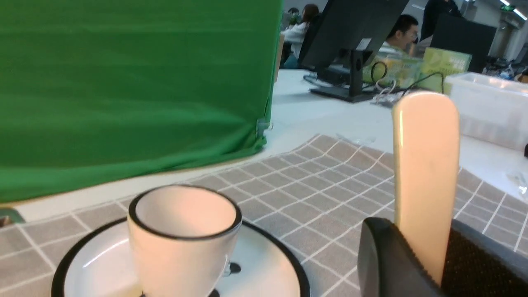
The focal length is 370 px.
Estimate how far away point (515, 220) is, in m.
0.552
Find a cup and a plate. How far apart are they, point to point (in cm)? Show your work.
Cup: pixel (184, 219), depth ≈ 27.5 cm
Plate: pixel (94, 273), depth ≈ 28.4 cm
Offset across the image ≈ 8.2 cm
Depth offset = 28.4 - 27.5 = 0.9 cm
Distance = √(offset across the image² + depth offset²) = √(8.2² + 0.9²) = 8.2 cm
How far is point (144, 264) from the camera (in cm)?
23.9
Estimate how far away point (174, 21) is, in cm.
45.5
